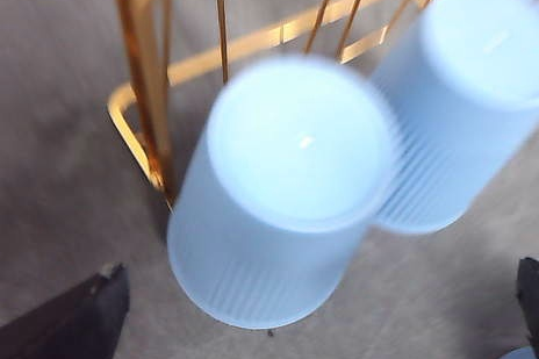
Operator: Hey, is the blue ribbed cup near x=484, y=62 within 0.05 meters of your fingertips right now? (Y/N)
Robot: N
